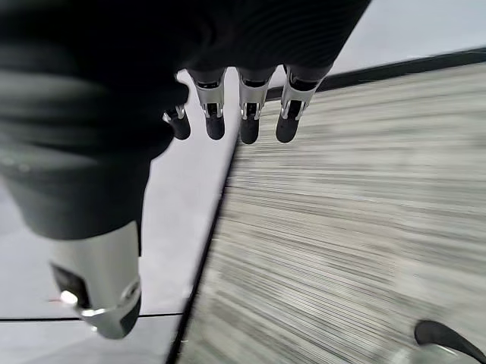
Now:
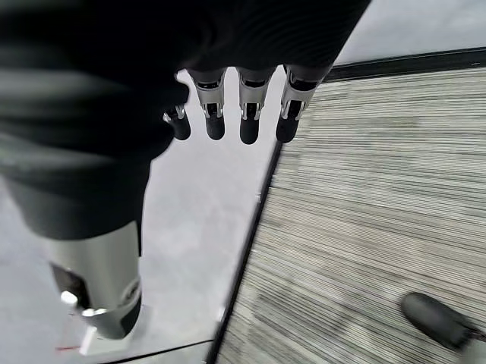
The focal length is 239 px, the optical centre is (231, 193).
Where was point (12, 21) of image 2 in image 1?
on the gripper
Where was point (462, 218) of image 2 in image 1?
[358, 199]
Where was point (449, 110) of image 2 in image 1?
[353, 117]
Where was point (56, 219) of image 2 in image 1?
on the gripper
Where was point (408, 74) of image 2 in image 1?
[327, 91]
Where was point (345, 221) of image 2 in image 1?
[281, 209]
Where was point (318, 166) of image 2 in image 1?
[263, 167]
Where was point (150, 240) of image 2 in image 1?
hidden
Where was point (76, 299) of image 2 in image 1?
on the gripper
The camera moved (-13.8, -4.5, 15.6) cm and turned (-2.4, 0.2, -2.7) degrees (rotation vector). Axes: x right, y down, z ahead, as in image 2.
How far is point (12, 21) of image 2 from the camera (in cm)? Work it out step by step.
Match in image 1: it moves with the camera, so can't triangulate
Depth ≈ 4.4 cm
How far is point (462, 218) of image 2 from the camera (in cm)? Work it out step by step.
Match in image 1: (358, 199)
Lens distortion: small
Without the rotation = (358, 199) rotated by (2.4, -0.2, 2.7) degrees = (357, 195)
Parallax in x = 357 − 462 = -105 px
Pixels from centre = 357 − 231 = 126 px
Depth = (focal length × move right − pixels from centre × move ahead) ÷ parallax = (239 × (-13.8) − 126 × 15.6) ÷ (-105) = (-3298.2 − 1965.6) ÷ (-105) = -5263.8 ÷ (-105) = 50.1 cm
